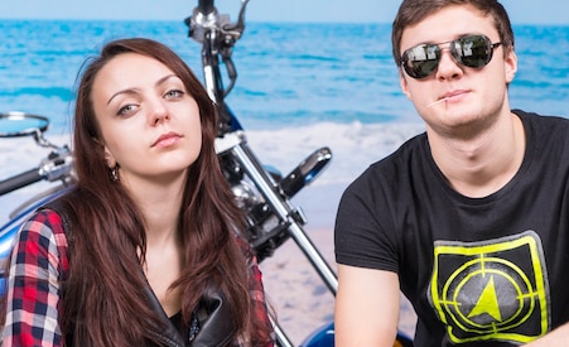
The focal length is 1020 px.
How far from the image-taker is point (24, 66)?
11801 millimetres

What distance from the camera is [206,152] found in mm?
1981

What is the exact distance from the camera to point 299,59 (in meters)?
12.1

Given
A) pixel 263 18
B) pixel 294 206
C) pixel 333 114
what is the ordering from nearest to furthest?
1. pixel 294 206
2. pixel 333 114
3. pixel 263 18

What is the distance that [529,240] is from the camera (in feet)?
6.10

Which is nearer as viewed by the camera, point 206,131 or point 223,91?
point 206,131

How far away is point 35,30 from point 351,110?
3963 millimetres

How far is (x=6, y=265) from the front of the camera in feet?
5.89

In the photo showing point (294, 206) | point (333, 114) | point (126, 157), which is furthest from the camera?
point (333, 114)

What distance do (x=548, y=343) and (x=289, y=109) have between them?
9.23m

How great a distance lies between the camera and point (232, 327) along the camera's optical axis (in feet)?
6.20

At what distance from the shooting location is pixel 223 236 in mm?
1971

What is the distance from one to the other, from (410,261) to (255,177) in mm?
482

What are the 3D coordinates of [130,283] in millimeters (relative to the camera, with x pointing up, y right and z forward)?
(-193, -270, 1794)

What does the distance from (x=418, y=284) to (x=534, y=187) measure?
0.94 feet

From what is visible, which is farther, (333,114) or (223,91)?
(333,114)

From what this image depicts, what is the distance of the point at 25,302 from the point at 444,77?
827 millimetres

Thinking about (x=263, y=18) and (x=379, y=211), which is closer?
(x=379, y=211)

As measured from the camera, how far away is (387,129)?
33.2 feet

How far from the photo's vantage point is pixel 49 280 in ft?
5.67

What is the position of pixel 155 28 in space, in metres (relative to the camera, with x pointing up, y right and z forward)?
(1.78, -1.58, 12.54)

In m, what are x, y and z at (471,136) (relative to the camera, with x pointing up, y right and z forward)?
(0.07, 0.34, 1.85)

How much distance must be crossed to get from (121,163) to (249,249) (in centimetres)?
32
